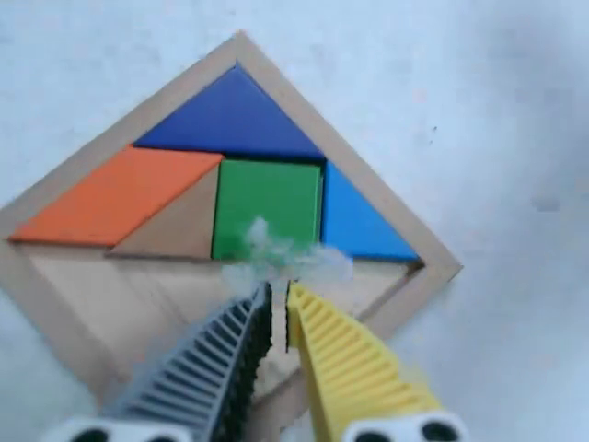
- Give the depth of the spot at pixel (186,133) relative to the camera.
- Depth: 154 millimetres.
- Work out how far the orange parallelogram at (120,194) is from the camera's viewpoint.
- Close to 150 millimetres.
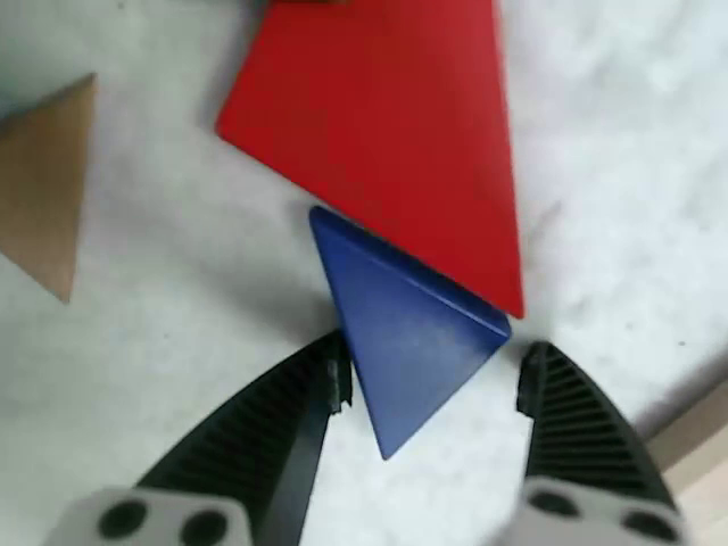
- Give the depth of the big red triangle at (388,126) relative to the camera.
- Depth: 102 millimetres.
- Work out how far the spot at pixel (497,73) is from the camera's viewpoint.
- Close to 95 millimetres.
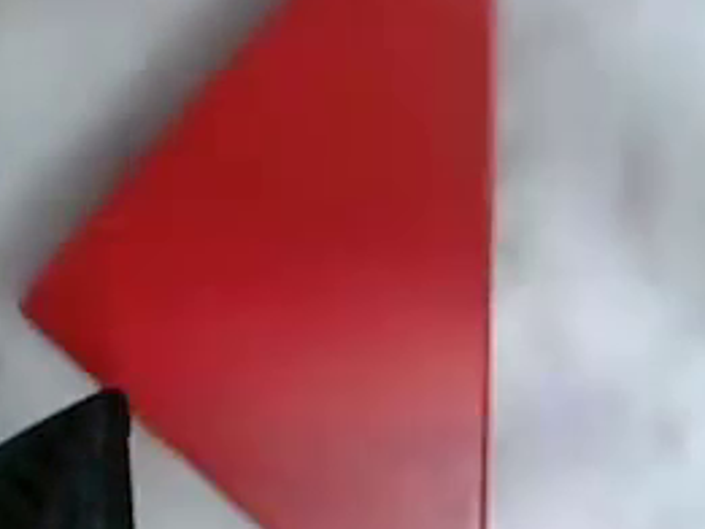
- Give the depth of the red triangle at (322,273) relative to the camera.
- Depth: 136 millimetres.
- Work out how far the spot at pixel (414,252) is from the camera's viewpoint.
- Close to 138 millimetres.
